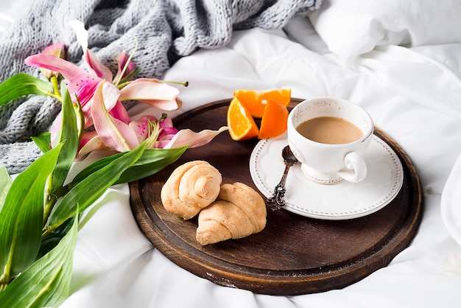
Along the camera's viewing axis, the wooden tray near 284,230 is 71.0 cm out.
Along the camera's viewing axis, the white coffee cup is 70.6 cm out.
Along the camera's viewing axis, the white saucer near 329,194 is 73.7 cm out.
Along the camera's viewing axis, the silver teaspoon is 73.7 cm out.
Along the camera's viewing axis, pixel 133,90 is 80.1 cm out.
